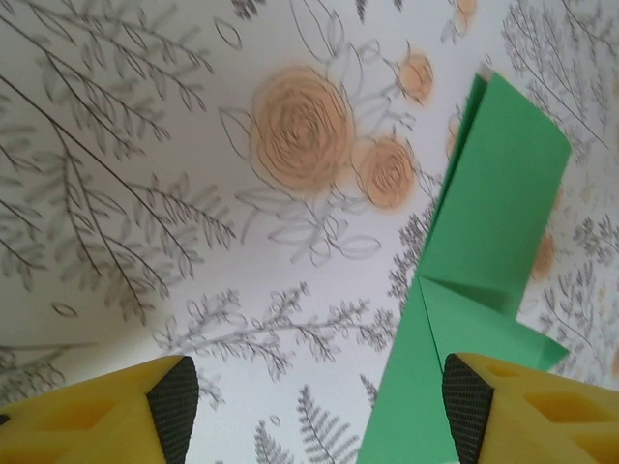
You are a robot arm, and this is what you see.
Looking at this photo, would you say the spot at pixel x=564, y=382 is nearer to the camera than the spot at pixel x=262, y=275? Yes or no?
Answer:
Yes
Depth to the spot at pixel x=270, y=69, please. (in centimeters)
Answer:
Roughly 11.3 centimetres from the viewpoint.
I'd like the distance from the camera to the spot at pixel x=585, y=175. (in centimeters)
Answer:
About 25.1 centimetres from the camera.
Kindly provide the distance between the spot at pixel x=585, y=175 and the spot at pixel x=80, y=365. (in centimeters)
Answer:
Around 29.7 centimetres, point to point.
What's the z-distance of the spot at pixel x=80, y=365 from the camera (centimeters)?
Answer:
Roughly 9.7 centimetres from the viewpoint.
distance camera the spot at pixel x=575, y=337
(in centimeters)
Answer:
Its depth is about 28.6 centimetres.
